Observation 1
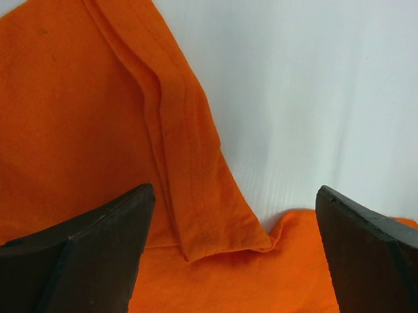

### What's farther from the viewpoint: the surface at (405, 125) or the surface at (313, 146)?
surface at (405, 125)

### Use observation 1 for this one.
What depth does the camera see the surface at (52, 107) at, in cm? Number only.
13.0

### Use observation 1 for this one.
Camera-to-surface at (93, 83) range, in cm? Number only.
13.6

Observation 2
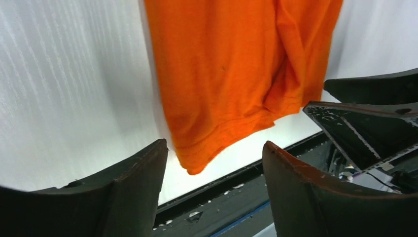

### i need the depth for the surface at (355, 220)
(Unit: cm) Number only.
5.3

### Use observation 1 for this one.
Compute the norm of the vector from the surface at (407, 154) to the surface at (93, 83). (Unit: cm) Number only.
30.6

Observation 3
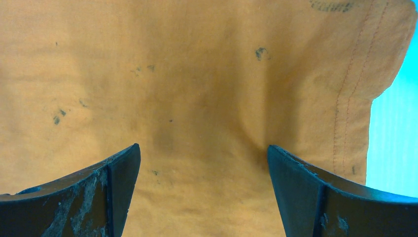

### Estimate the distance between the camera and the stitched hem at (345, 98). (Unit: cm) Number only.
13.5

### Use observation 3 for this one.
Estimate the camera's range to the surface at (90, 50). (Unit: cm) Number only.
15.3

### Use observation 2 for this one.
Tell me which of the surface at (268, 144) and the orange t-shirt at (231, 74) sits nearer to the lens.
surface at (268, 144)

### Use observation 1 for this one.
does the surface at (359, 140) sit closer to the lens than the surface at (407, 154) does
Yep

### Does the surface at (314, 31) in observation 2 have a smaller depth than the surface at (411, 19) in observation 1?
Yep

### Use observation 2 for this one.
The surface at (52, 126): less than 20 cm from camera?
Yep

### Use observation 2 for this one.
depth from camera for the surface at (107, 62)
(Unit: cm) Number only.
13.3

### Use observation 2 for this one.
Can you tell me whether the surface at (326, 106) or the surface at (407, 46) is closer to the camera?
surface at (326, 106)

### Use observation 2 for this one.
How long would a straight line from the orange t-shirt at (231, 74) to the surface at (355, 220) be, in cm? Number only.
14.6

